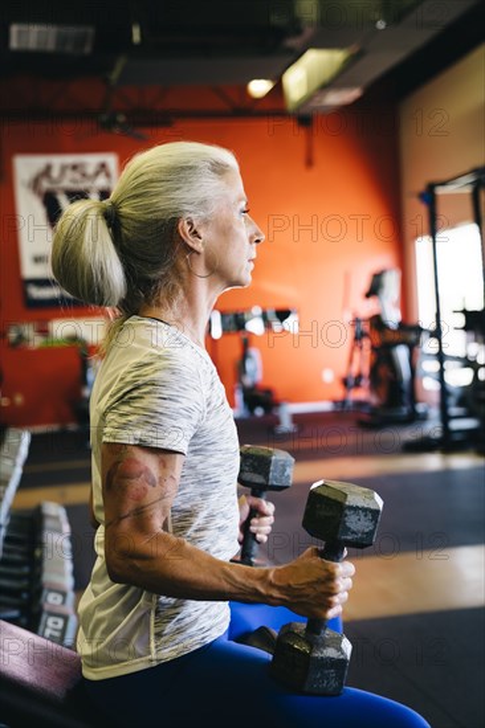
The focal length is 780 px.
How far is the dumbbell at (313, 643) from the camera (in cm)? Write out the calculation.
Endpoints: (348, 482), (302, 694)
True span ≈ 28.9 cm
Span in the image = √((348 − 302)² + (694 − 482)²) = 217 px
Distance from the camera = focal length × true span ÷ span in the image = 780 × 28.9 ÷ 217 = 103.9 cm
